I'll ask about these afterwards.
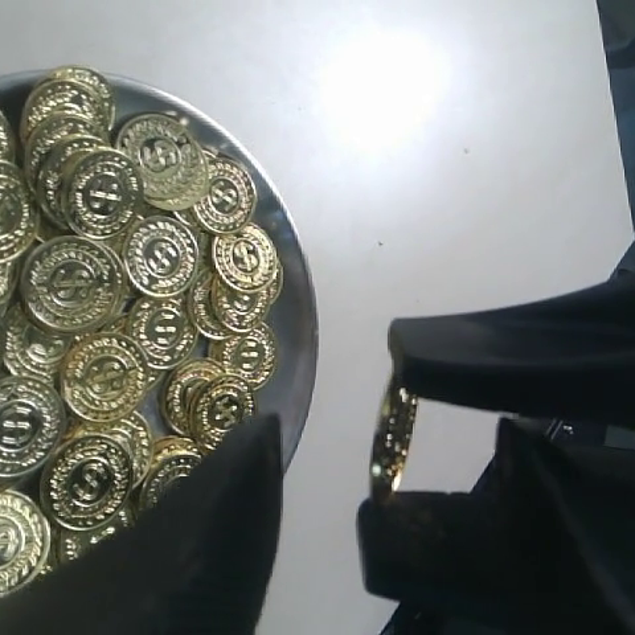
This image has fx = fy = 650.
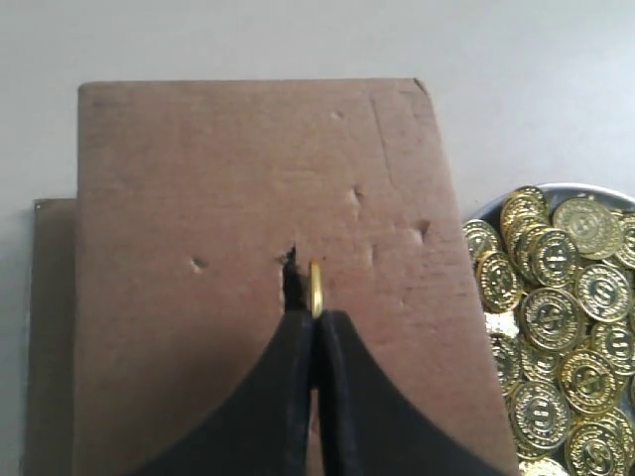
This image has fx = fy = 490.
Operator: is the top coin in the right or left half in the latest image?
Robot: Right.
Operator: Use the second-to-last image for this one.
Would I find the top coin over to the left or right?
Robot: Left.
